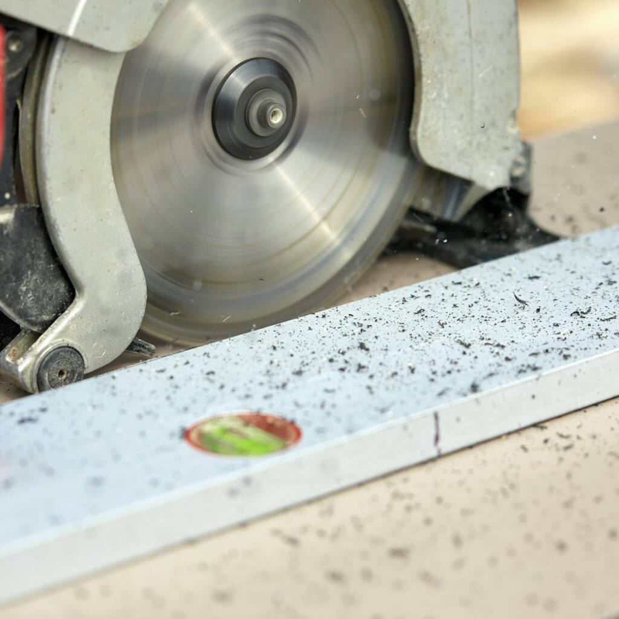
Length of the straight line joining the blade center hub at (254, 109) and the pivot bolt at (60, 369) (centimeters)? Just about 12.6 cm.
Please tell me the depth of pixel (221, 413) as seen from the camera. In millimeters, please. It's 509 mm away.
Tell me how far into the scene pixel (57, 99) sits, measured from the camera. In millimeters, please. Close to 522 mm.
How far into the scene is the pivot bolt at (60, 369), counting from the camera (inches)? I'd say 21.8 in.
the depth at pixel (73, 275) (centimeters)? The camera is 54.8 cm from pixel (73, 275).
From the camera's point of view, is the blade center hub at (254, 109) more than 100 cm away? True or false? false
